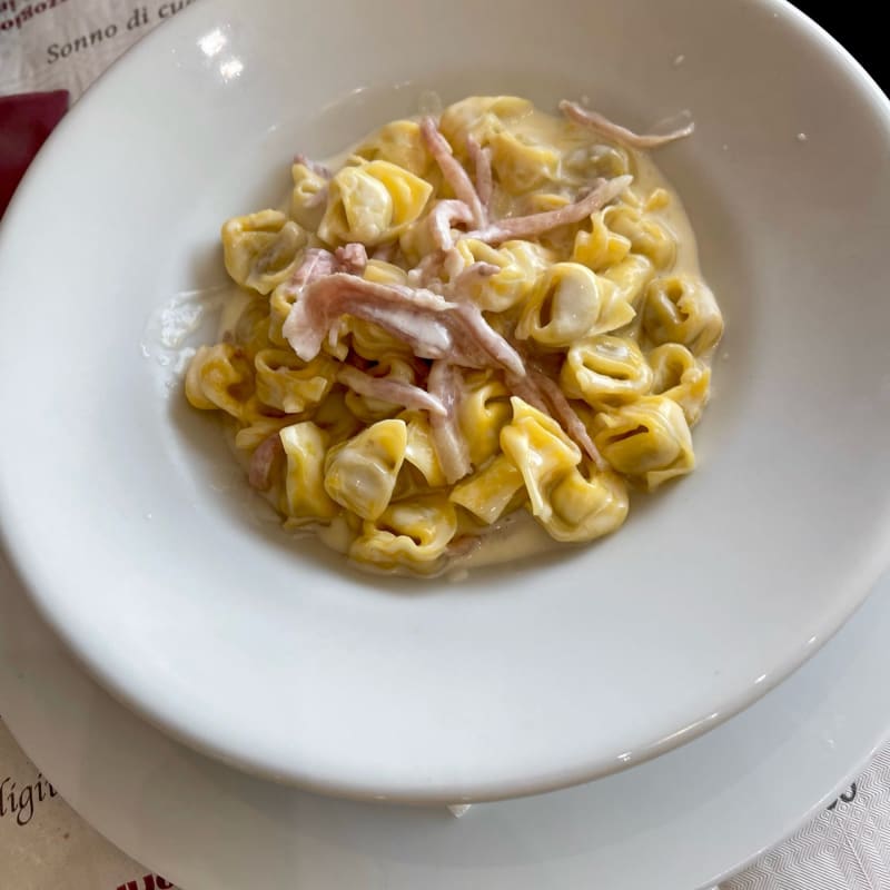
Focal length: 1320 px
**Question:** how far away is the ham strip at 401,322 from the camera in this shot
**Answer:** 0.39 meters

**Question:** What's your best estimate of how long the ham strip at 401,322 is?
**Answer:** 0.07 meters

